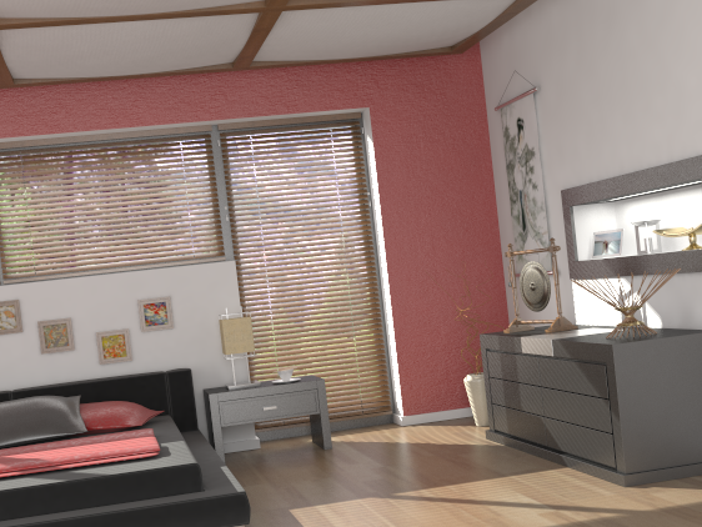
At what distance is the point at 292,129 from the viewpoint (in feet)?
24.2

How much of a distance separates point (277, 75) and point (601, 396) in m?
3.32

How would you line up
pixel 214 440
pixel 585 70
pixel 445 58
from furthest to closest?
pixel 445 58, pixel 214 440, pixel 585 70

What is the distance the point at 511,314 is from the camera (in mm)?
7404

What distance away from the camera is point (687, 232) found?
5.21 meters

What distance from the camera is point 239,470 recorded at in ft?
20.3

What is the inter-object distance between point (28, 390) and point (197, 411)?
3.44ft

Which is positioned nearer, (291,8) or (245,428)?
(291,8)

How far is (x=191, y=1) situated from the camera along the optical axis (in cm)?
514

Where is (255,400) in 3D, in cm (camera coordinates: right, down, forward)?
(-57, 81, 653)

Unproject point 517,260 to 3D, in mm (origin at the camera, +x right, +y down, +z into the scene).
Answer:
(1068, -17, 7151)

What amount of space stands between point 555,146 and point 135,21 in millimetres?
2498

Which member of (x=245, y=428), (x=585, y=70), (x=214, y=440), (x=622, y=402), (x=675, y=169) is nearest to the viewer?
(x=622, y=402)

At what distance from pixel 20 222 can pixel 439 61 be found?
2.92 metres

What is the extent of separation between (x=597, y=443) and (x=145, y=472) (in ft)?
6.55

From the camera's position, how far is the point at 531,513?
4366 mm

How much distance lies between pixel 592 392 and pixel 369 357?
267 centimetres

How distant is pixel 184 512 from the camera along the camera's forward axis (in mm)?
4430

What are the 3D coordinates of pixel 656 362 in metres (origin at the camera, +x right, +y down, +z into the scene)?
(1.30, 0.42, 4.74)

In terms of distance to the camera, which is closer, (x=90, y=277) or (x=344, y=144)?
(x=90, y=277)

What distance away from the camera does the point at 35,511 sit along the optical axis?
4453mm

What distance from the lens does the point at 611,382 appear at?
15.6ft
